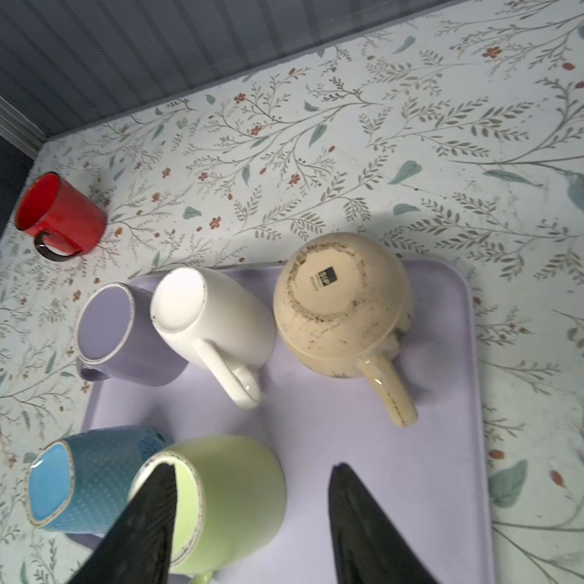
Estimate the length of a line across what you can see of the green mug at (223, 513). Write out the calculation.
Physical size ≈ 8.5 cm
Edges: (182, 442), (247, 555)
Size in the image = √((247 − 182)² + (555 − 442)²) = 130 px
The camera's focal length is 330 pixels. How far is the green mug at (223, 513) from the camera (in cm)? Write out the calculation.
Depth = focal length × physical size / size in the image = 330 × 8.5 / 130 = 21.6 cm
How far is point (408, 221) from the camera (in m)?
0.31
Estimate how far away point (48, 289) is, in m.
0.52
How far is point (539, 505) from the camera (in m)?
0.21
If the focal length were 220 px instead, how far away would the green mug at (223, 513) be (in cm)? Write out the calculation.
Depth = focal length × physical size / size in the image = 220 × 8.5 / 130 = 14.4 cm
